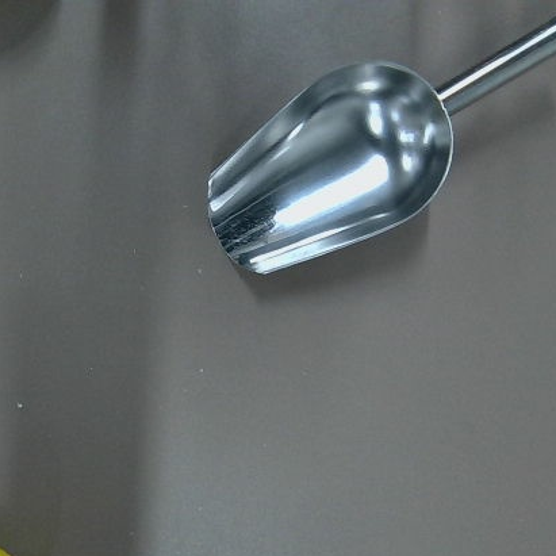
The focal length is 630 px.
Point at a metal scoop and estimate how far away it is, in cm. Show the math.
Pixel: (353, 156)
Edge pixels: (362, 65), (444, 177)
Size in pixels = √((444 - 362)² + (177 - 65)²) = 139 px
Physical size ≈ 8.2 cm
Depth = focal length · physical size / size in pixels = 630 · 8.2 / 139 = 37.2 cm
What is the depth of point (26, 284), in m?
0.41
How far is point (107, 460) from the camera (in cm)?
40.2
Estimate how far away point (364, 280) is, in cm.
40.1
